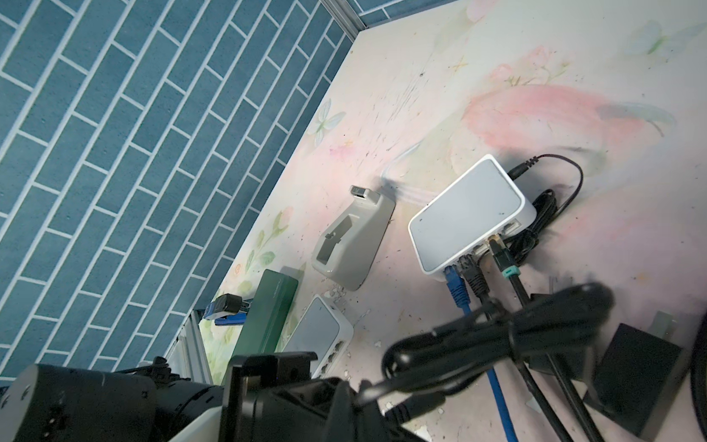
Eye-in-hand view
- Need depth of point (504, 329) from the camera. (in cm)
- ~8.8 cm
- From this vantage point, how far off is point (372, 2)? (in cm)
- ~61.6 cm
- Between point (562, 97) and point (297, 302), which is at greater depth?
- Point (297, 302)
